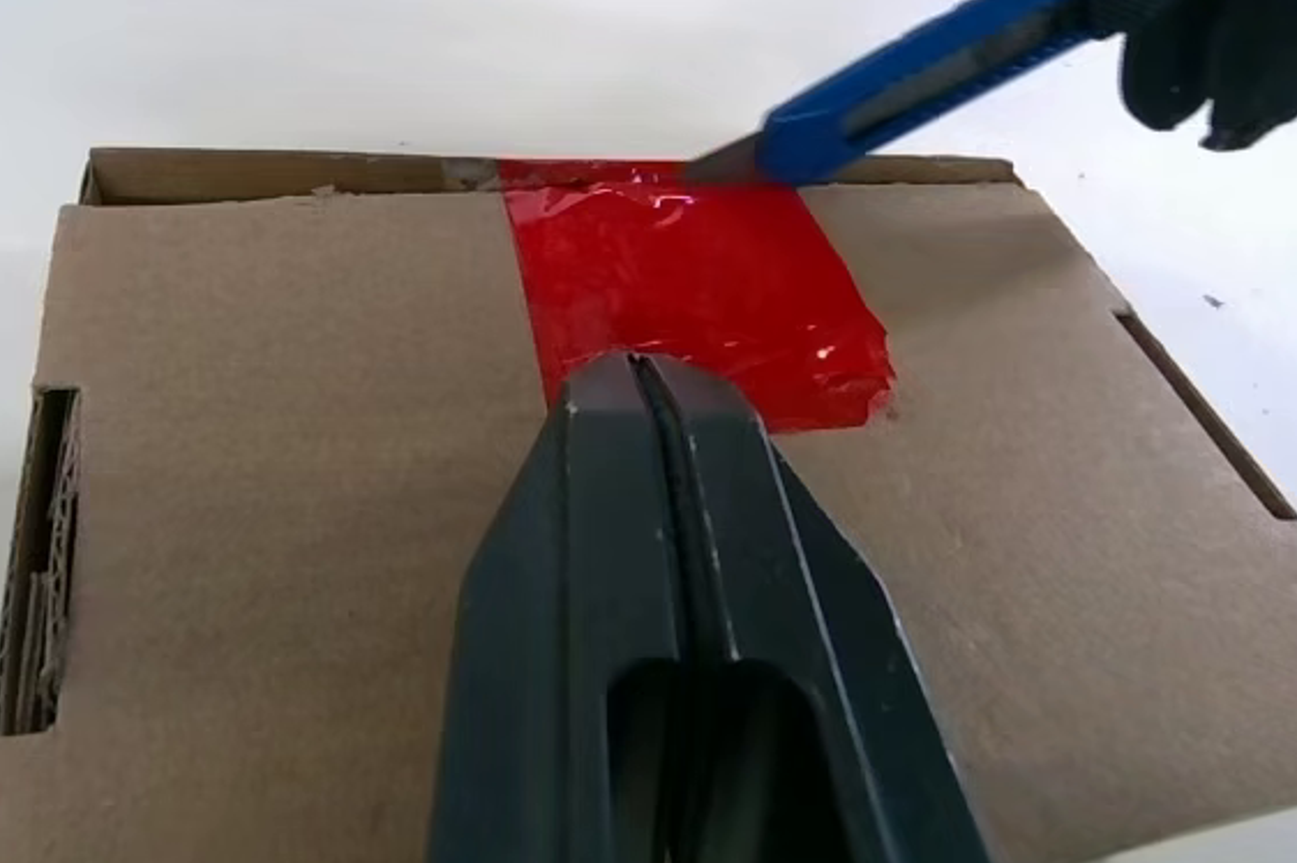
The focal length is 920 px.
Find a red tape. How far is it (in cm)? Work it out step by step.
Location: (700, 280)
Edge pixels: (519, 271), (874, 314)
Span in pixels = sqrt((874 - 519)^2 + (314 - 271)^2) = 358 px
Real span: about 5.1 cm
Distance from the camera = focal length * real span / span in pixels = 920 * 5.1 / 358 = 13.1 cm
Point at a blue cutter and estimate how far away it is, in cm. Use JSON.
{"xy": [988, 38], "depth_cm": 14.0}
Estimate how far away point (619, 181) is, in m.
0.135
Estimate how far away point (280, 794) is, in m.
0.076
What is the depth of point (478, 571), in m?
0.065
